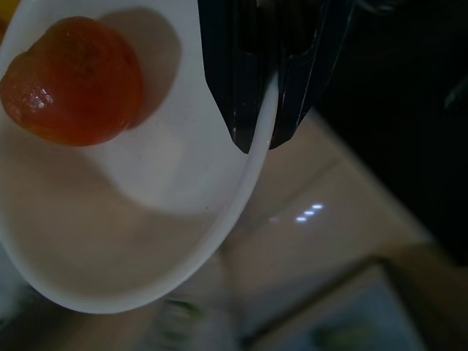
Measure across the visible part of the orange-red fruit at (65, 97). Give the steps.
Actual span ≈ 5.6 cm
Edge pixels: (28, 130), (128, 43)
Span in the image = √((128 − 28)² + (130 − 43)²) = 133 px
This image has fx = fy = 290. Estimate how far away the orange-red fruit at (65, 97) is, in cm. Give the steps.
Depth = focal length × actual span ÷ span in the image = 290 × 5.6 ÷ 133 = 12.2 cm
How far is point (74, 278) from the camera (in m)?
0.11
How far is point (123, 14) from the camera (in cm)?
13.7
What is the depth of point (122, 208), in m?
0.15
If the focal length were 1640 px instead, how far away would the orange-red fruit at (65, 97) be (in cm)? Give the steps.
Depth = focal length × actual span ÷ span in the image = 1640 × 5.6 ÷ 133 = 69.1 cm
